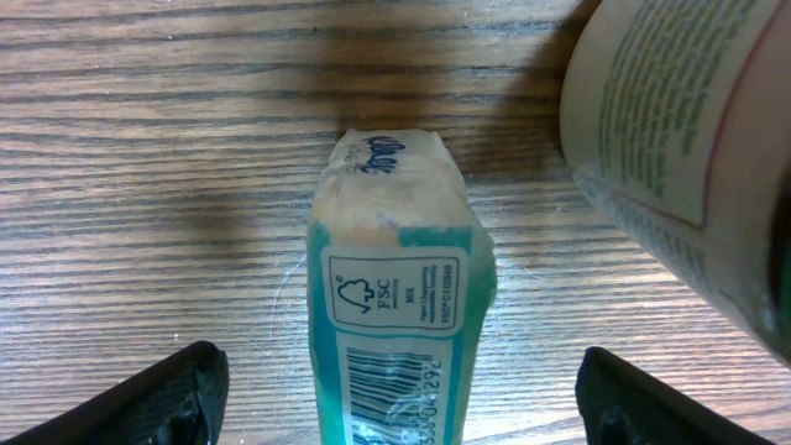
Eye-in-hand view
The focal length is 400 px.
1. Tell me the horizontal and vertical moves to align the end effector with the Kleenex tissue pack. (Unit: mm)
Right 2 mm / up 43 mm.
